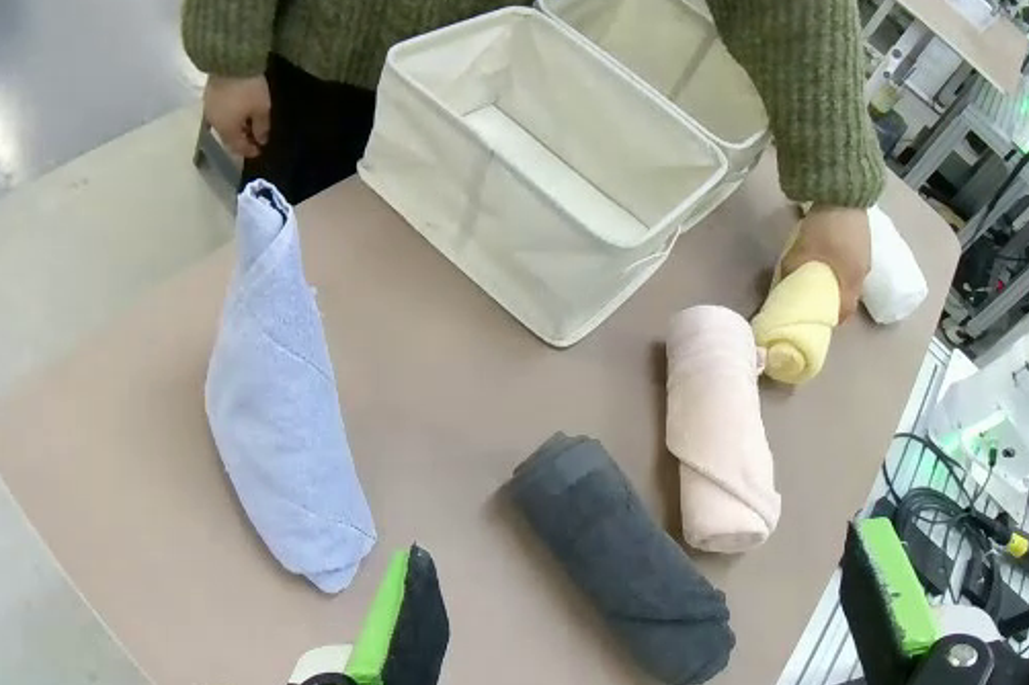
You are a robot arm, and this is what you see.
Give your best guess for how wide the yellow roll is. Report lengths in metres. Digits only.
0.074
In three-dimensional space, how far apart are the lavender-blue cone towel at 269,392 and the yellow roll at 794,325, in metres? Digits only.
0.481
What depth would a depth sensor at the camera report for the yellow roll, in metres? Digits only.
0.692
